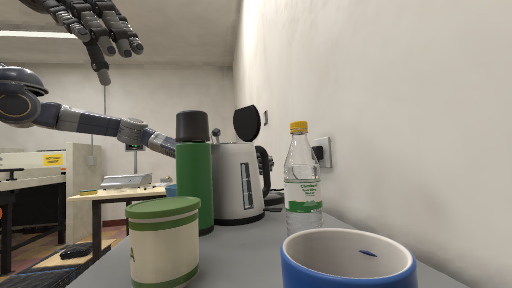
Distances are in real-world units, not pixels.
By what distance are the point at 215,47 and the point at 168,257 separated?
11.557 feet

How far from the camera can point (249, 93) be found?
205.7 centimetres

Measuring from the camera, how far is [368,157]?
0.440 meters

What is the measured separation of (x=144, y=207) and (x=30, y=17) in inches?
140.85

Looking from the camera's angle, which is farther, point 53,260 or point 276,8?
point 53,260

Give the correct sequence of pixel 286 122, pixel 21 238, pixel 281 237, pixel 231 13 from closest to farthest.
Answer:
1. pixel 281 237
2. pixel 286 122
3. pixel 231 13
4. pixel 21 238

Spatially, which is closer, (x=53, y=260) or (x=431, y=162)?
(x=431, y=162)

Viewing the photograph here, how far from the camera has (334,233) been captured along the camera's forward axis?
18.0 centimetres

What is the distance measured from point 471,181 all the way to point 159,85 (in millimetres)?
4200

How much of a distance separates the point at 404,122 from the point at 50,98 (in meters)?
4.830

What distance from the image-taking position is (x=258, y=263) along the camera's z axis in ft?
1.072

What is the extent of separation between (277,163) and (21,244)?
2922 millimetres

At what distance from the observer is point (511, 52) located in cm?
22.1

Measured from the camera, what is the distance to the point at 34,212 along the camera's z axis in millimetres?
2959

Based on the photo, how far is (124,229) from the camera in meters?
3.374

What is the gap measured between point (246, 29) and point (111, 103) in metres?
2.862

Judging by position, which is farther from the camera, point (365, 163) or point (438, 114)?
point (365, 163)

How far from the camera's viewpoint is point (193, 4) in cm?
240.5

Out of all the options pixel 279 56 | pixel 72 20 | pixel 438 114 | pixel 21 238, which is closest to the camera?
pixel 72 20

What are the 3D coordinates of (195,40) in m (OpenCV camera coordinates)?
(-0.860, -1.471, 3.132)

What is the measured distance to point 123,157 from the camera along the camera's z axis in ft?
12.031

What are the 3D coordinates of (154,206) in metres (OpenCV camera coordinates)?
(-0.135, 0.083, 0.293)

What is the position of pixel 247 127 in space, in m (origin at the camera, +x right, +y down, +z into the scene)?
(-0.024, -0.047, 0.626)
